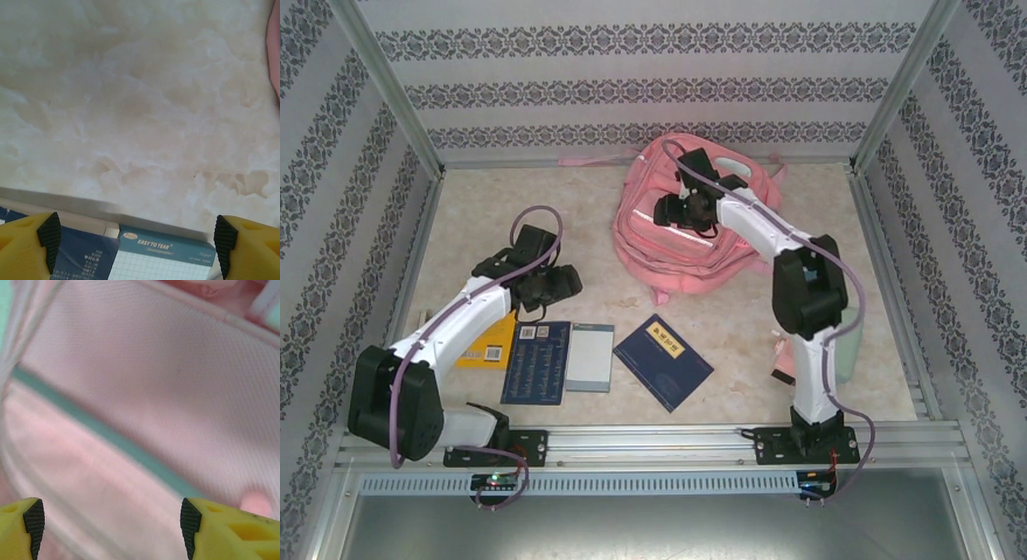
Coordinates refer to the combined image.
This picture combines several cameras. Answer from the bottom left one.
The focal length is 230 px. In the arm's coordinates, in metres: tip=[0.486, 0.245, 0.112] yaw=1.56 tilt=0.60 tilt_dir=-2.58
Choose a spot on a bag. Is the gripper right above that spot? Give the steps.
Bag: pixel (170, 379)
Where the gripper would land: (138, 485)
Error right in the image ≈ 0.019 m
Error up in the image ≈ 0.061 m
Image right, in the arm's axes = (cos(yaw), sin(yaw)) = (cos(1.56), sin(1.56)) = (0.011, 1.000)
Image up, in the arm's axes = (-sin(yaw), cos(yaw)) = (-1.000, 0.011)
Move = error right * image right + error up * image up = 0.019 * (0.011, 1.000) + 0.061 * (-1.000, 0.011) = (-0.061, 0.020) m
Goal = tip + move = (0.486, 0.245) + (-0.061, 0.020) = (0.425, 0.265) m
Distance to move = sqrt((-0.061)^2 + 0.020^2) = 0.064 m
Lined up (within 0.02 m)? 0.064 >= 0.02, so no
